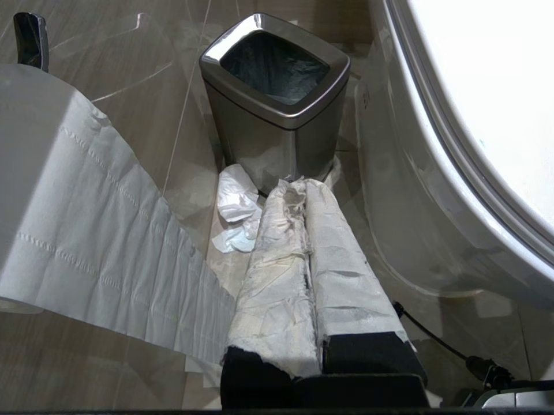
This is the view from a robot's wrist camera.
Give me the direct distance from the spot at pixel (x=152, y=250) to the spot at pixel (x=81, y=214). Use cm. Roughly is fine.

9

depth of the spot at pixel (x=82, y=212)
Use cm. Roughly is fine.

18

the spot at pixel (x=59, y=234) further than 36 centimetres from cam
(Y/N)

N

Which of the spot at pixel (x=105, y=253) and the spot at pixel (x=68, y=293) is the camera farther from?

spot at pixel (x=105, y=253)

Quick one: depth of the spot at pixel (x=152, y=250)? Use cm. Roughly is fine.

27

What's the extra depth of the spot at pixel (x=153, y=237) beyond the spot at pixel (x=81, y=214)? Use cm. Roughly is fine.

9

